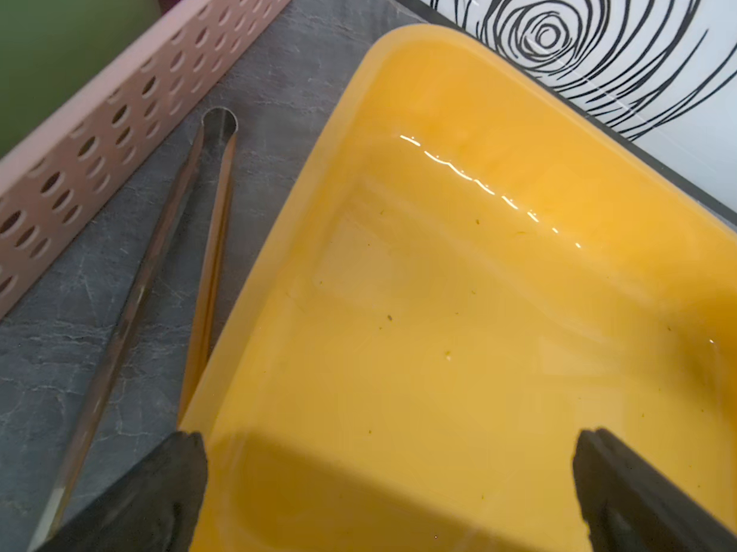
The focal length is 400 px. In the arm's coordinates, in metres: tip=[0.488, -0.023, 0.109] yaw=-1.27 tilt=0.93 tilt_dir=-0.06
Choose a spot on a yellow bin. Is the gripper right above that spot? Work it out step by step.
Yellow bin: pixel (493, 295)
Going straight down, the gripper lands at: (291, 419)
Error right in the picture ≈ 0.117 m
Error up in the picture ≈ 0.062 m
Picture right, in the arm's axes = (cos(yaw), sin(yaw)) = (cos(-1.27), sin(-1.27)) = (0.296, -0.955)
Picture up, in the arm's axes = (-sin(yaw), cos(yaw)) = (0.955, 0.296)
Move = error right · picture right + error up · picture up = 0.117 · (0.296, -0.955) + 0.062 · (0.955, 0.296) = (0.094, -0.093) m
Goal = tip + move = (0.488, -0.023) + (0.094, -0.093) = (0.582, -0.116) m
Distance to move = √(0.094² + (-0.093)²) = 0.132 m
Lined up (within 0.02 m)? 0.132 ≥ 0.02, so no
